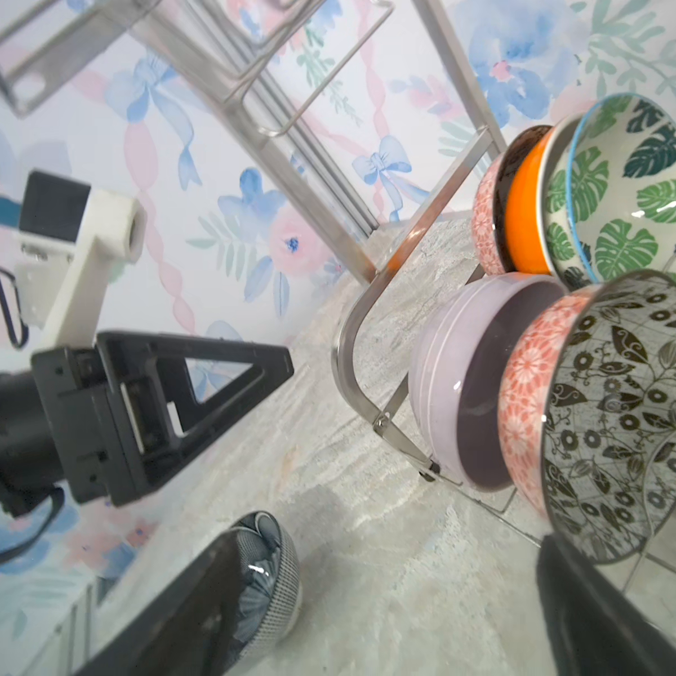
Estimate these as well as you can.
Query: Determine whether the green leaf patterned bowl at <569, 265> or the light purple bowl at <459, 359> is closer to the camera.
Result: the light purple bowl
